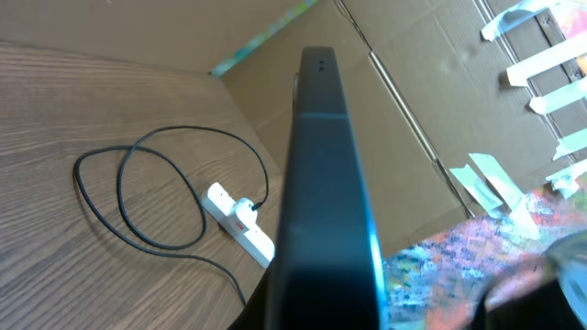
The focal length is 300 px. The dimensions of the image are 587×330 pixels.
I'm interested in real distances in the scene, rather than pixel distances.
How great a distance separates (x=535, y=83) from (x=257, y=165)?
80.7 centimetres

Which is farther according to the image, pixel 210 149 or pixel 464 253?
pixel 464 253

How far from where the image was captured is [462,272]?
38.36 inches

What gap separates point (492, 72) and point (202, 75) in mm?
830

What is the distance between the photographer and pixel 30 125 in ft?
1.178

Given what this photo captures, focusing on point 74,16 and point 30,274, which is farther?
point 74,16

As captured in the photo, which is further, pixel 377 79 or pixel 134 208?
pixel 377 79

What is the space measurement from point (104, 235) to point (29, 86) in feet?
0.724

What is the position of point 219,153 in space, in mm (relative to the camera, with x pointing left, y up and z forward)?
(180, 29, 719)

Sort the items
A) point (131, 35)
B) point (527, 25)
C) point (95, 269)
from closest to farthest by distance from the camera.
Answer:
point (95, 269) < point (131, 35) < point (527, 25)

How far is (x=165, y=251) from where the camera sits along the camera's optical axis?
42.9cm

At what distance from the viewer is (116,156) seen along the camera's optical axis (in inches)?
17.51

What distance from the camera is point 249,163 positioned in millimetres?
831

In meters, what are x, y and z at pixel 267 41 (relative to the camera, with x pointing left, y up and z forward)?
(0.086, 0.395, 0.948)

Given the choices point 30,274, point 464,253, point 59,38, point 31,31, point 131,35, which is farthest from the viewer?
point 464,253

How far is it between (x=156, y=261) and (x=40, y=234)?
0.453 feet

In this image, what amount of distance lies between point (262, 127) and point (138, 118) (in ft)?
1.669

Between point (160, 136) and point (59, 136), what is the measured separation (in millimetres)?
186

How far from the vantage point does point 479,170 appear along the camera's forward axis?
891mm

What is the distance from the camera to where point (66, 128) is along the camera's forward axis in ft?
1.303

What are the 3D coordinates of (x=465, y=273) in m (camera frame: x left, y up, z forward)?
(-0.564, -0.357, 0.973)

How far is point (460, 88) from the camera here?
85.1cm

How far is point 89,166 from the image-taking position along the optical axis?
39.7 cm
